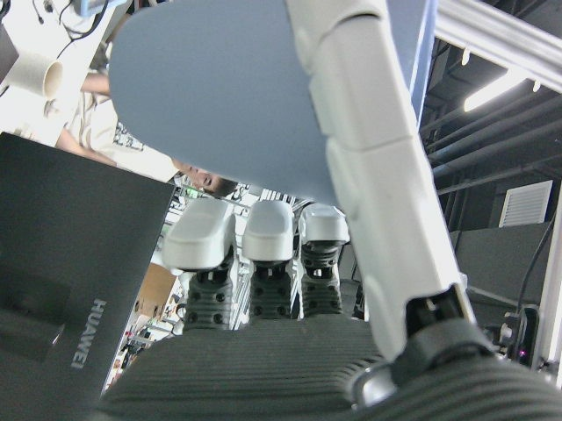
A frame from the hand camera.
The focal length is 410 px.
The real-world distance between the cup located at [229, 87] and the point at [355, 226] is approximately 6.3 centimeters.
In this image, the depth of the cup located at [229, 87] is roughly 12.2 centimeters.
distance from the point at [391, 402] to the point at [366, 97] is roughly 5.7 centimeters
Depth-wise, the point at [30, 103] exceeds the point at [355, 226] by 78.1 centimeters.
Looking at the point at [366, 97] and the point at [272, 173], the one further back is the point at [272, 173].
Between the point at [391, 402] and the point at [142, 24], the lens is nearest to the point at [391, 402].
